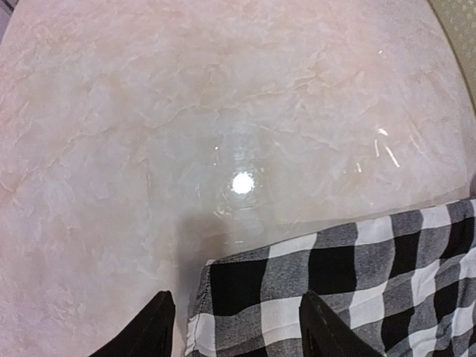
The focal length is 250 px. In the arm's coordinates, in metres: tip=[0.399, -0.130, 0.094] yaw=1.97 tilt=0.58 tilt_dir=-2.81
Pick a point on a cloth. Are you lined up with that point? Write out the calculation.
Cloth: at (396, 274)
Spot straight below the gripper: (231, 266)
Gap right in the image ≈ 0.146 m
Gap up in the image ≈ -0.022 m
Image right, in the arm's axes = (cos(yaw), sin(yaw)) = (cos(1.97), sin(1.97)) = (-0.389, 0.921)
Image up, in the arm's axes = (-sin(yaw), cos(yaw)) = (-0.921, -0.389)
Move = gap right · image right + gap up · image up = 0.146 · (-0.389, 0.921) + (-0.022) · (-0.921, -0.389) = (-0.037, 0.143) m
New position = tip + move = (0.399, -0.130) + (-0.037, 0.143) = (0.362, 0.013) m
Distance to move = √((-0.037)² + 0.143²) = 0.148 m
Lined up (within 0.02 m)? 0.148 ≥ 0.02, so no
